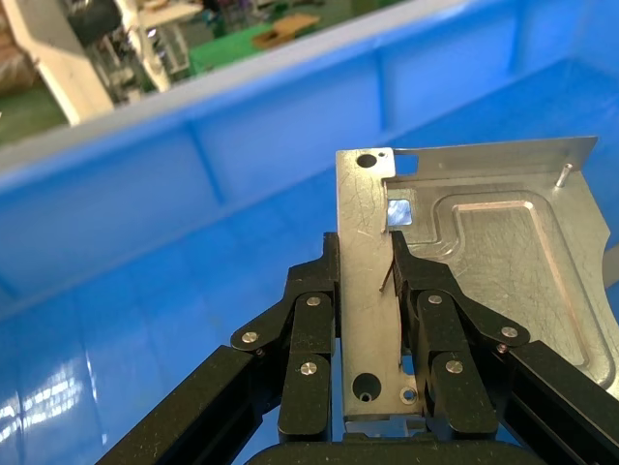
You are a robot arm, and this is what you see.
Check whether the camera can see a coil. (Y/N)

N

Taking depth into account, what's the distance between the spot at pixel <156, 263> and the spot at pixel <256, 139>?

0.113 m

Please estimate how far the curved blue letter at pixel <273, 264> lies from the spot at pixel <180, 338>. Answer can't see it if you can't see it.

can't see it

Of the blue tray at pixel <116, 213> and the spot at pixel <273, 189>, which has the smaller depth? Answer can't see it if you can't see it.

the blue tray at pixel <116, 213>

